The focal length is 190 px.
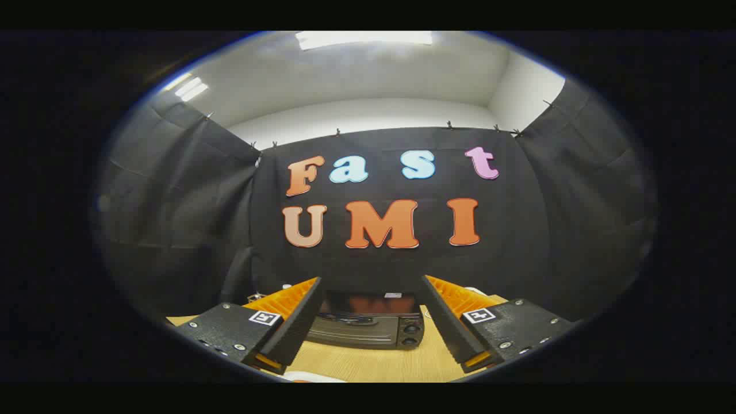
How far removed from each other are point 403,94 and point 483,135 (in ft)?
5.705

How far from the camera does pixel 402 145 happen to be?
955mm

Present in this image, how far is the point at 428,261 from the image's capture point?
807 mm

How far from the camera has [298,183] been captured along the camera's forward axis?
1000 millimetres

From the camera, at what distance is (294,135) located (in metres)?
1.972

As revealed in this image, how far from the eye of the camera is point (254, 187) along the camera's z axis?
3.491 ft

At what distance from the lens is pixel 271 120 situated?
205.6cm

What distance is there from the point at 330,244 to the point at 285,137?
1.876 m

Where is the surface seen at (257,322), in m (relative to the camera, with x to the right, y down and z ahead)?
(-0.054, 0.058, 0.061)

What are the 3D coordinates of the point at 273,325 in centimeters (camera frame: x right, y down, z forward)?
(-4.6, 5.9, 6.3)

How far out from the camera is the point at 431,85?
1.835 metres

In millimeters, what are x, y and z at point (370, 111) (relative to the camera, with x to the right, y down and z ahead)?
(-35, -1476, 2019)

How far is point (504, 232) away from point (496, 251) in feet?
0.397

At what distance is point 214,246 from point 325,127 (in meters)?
1.867

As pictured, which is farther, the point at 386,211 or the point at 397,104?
the point at 397,104

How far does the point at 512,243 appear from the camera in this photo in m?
0.757

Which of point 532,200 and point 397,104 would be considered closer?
point 532,200

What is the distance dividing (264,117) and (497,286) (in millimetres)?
3316

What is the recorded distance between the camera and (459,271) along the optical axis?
774 mm

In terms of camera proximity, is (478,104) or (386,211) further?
(478,104)

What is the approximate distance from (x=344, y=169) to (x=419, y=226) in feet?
1.662
